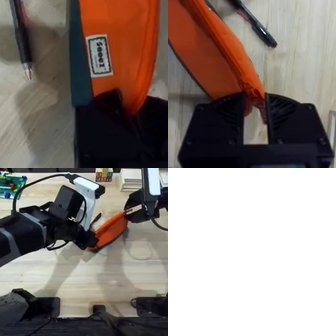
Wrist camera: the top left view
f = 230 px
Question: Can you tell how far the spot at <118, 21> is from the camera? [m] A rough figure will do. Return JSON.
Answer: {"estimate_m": 0.18}

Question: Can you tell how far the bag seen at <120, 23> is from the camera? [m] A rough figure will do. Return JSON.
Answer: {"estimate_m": 0.18}

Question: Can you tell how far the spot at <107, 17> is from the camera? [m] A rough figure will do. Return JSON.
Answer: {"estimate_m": 0.19}

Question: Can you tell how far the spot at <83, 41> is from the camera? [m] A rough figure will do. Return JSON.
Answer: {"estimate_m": 0.22}

